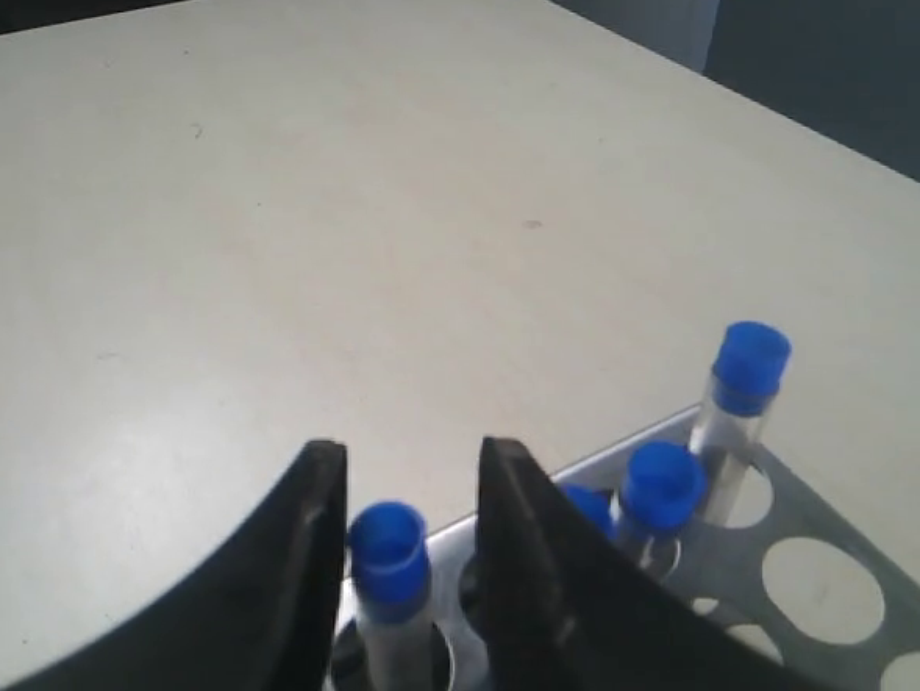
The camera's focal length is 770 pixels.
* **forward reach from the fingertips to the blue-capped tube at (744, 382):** 2.8 centimeters
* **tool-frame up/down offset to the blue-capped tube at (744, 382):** Up 0.4 centimeters
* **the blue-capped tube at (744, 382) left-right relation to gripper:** Right
